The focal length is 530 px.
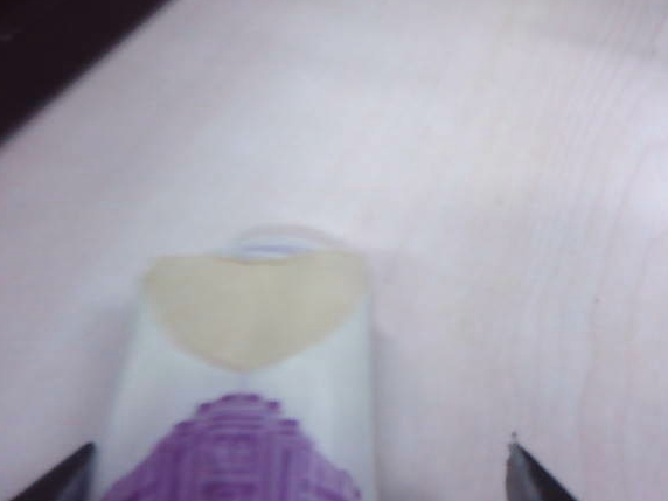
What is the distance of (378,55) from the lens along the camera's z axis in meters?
0.215

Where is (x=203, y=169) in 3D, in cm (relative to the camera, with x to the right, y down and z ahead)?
(-4.2, -2.6, 17.3)

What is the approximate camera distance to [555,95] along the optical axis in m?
0.204

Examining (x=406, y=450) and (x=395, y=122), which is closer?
(x=406, y=450)

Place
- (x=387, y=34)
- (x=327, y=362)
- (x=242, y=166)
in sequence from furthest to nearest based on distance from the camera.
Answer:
(x=387, y=34) > (x=242, y=166) > (x=327, y=362)

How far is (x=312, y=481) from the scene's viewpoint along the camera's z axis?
0.091 m

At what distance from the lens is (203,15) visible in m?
0.227

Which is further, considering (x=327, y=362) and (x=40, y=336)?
(x=40, y=336)

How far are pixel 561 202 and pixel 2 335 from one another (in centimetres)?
16.4

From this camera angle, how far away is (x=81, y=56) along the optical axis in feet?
0.675

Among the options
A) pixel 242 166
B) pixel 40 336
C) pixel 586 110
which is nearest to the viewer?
pixel 40 336

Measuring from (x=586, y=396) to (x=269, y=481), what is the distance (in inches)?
3.34

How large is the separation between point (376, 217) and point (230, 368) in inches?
2.99

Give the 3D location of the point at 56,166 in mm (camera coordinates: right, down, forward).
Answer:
(-88, -27, 172)

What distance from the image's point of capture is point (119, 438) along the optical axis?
0.097m

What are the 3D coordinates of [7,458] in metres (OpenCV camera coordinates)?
(-0.071, 0.045, 0.118)

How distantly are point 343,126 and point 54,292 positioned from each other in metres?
0.105

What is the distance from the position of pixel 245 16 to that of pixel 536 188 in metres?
0.142

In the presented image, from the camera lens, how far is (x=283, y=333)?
0.361 ft

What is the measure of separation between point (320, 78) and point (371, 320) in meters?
0.107

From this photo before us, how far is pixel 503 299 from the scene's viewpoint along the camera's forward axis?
0.147m

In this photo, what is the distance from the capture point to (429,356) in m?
0.136

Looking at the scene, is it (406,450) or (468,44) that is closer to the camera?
(406,450)
